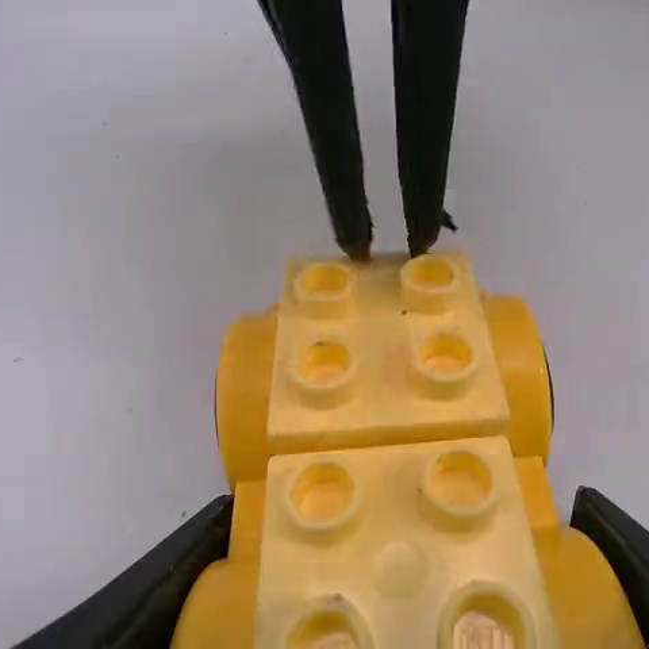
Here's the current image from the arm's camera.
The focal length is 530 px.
Measured at the fingertips, my distance to the pale yellow block seen at (394, 541) is 0.033 meters.
